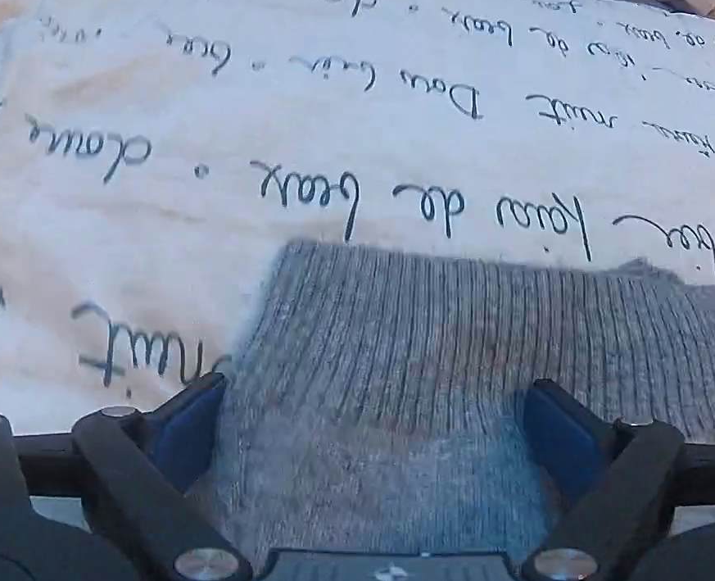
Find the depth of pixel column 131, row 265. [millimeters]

162 millimeters

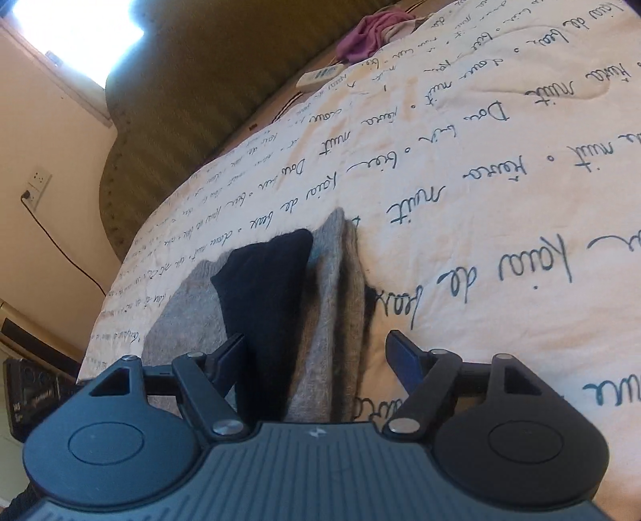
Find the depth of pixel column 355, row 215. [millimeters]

219 millimeters

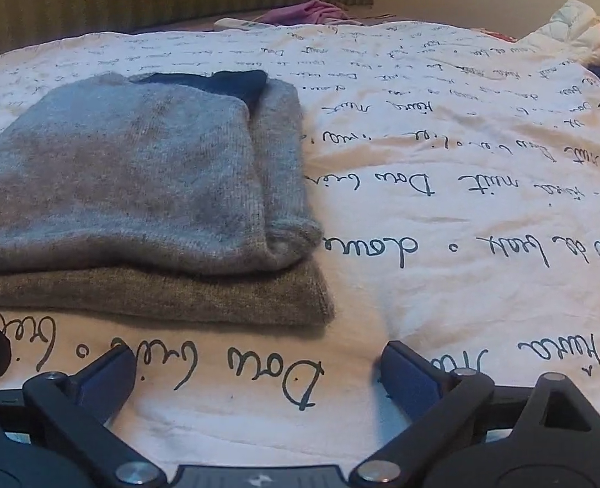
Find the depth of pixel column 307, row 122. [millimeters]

310 millimeters

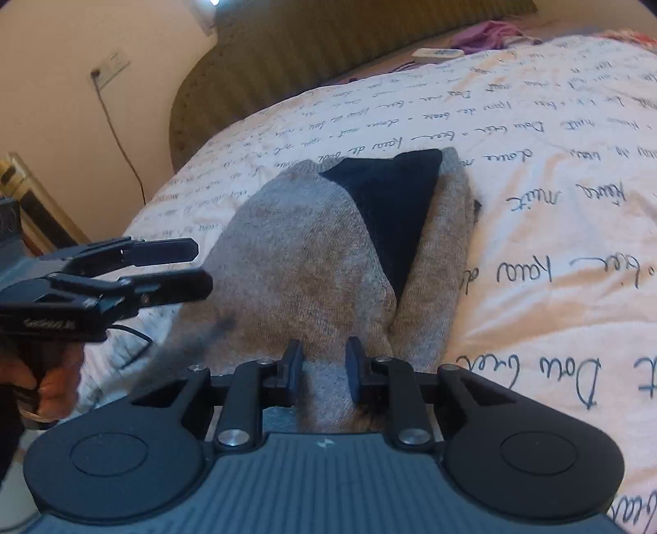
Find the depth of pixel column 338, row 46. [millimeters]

909 millimeters

